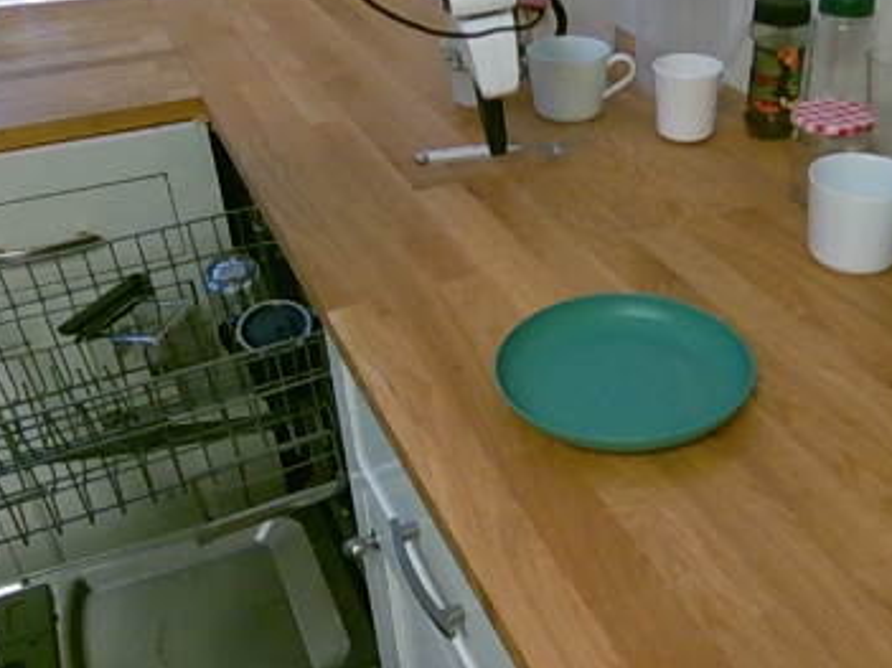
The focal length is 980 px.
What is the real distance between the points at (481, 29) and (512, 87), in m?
0.062
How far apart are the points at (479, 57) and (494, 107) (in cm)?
11.7
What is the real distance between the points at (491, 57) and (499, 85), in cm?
2.8
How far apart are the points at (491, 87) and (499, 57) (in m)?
0.030
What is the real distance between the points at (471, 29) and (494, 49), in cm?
2.8
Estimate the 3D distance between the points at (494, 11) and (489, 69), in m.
0.053
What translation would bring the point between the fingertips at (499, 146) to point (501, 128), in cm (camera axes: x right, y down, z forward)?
0.5, -1.4, -2.7
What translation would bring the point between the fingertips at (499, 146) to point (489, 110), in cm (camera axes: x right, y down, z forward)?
-0.6, -2.9, -4.6
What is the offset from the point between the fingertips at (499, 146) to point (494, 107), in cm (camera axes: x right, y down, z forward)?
-0.1, -3.2, -4.7
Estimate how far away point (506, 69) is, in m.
0.936
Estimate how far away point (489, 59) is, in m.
0.927
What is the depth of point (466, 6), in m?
0.906
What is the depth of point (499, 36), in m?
0.921
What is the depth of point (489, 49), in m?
0.923
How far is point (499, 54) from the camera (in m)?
0.927
